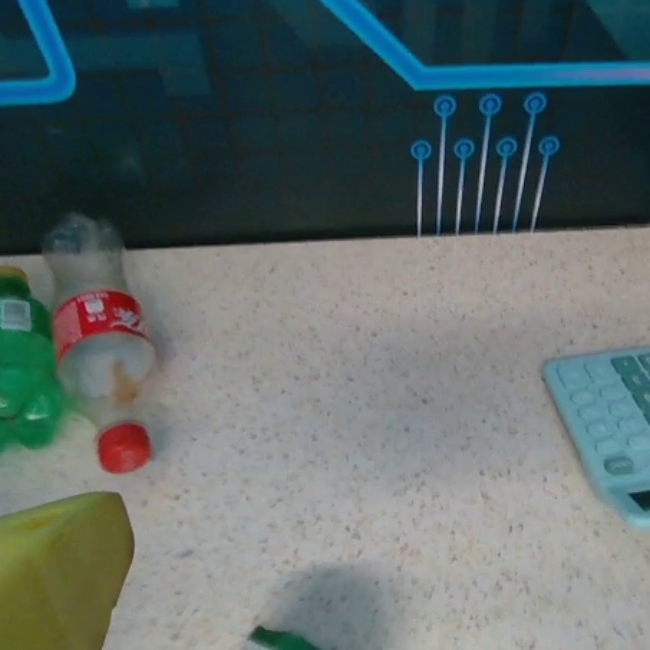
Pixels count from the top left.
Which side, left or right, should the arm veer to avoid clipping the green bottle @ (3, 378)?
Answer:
Right.
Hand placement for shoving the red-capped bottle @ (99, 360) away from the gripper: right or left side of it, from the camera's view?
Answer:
Right.
